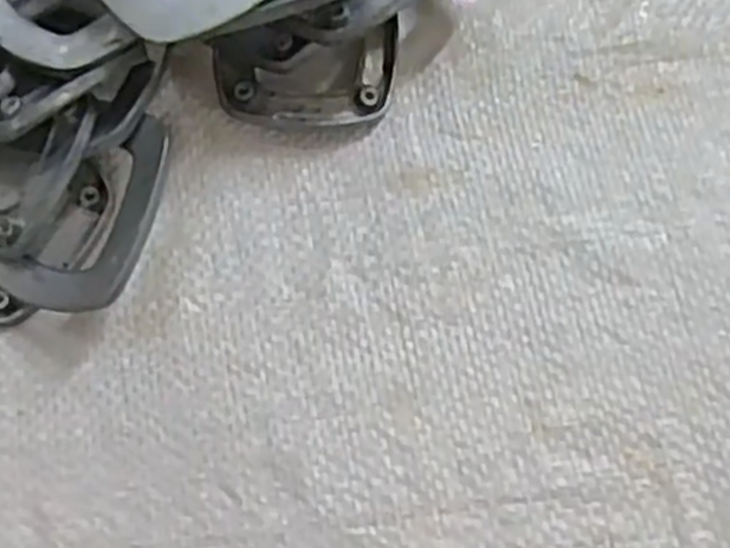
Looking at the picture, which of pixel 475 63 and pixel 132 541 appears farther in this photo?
pixel 475 63

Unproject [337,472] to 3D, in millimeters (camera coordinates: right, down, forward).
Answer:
(-8, 55, 258)

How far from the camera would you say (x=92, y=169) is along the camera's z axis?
0.270 m

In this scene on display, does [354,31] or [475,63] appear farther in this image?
[475,63]

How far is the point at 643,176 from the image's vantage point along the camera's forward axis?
0.296 m

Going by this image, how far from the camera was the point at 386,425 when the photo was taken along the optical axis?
0.264 m

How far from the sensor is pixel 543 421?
0.885ft

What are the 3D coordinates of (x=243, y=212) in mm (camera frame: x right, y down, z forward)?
(-37, -19, 277)

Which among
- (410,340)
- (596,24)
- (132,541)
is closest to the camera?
(132,541)

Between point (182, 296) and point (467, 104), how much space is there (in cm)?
10.7

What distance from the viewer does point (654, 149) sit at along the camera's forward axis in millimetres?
298

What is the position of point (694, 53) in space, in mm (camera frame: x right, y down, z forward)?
(102, -70, 307)

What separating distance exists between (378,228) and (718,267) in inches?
3.93

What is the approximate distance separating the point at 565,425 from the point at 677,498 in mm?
35

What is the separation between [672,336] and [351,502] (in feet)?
0.344

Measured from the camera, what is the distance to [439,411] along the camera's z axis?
0.876 feet

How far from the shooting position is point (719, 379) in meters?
0.279

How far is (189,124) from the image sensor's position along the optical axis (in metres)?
0.282

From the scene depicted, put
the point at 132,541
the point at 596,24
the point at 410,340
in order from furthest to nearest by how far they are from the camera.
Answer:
the point at 596,24 > the point at 410,340 > the point at 132,541

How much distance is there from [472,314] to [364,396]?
0.133 ft

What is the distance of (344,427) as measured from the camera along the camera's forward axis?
262mm

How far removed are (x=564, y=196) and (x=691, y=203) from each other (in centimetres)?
3.8
